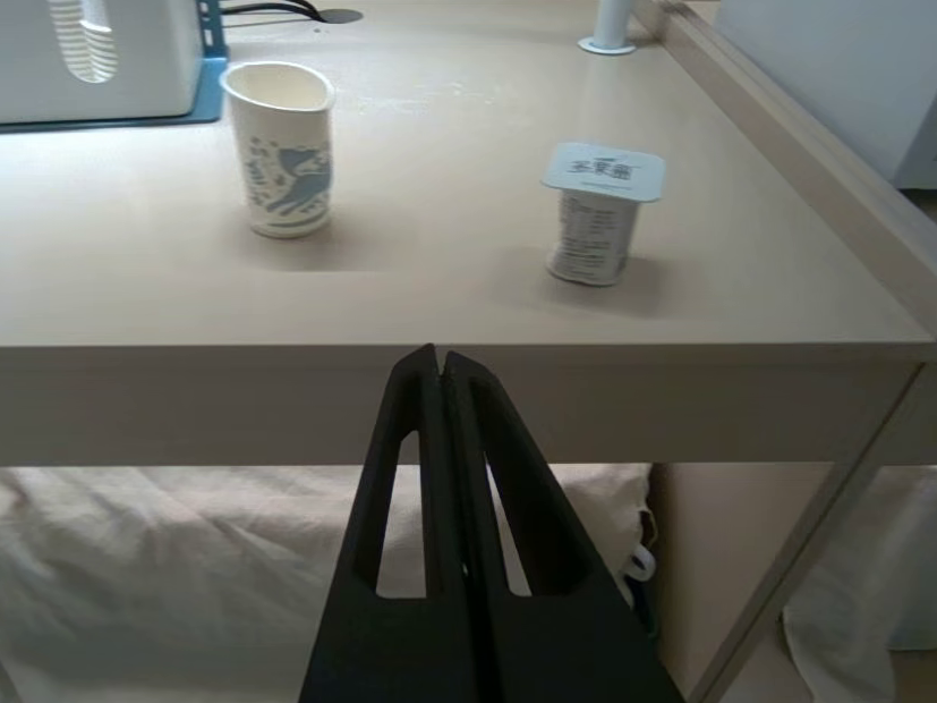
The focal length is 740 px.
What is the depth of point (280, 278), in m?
0.436
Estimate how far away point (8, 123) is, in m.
0.596
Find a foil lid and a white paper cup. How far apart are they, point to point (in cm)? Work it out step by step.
Foil lid: at (606, 170), depth: about 40.3 cm
White paper cup: at (284, 149), depth: about 42.2 cm
Offset across the image: about 17.9 cm
Depth offset = 42.2 - 40.3 = 1.9 cm
Distance = sqrt(offset across the image^2 + depth offset^2) = sqrt(17.9^2 + 1.9^2) = 18.0 cm
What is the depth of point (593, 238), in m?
0.408
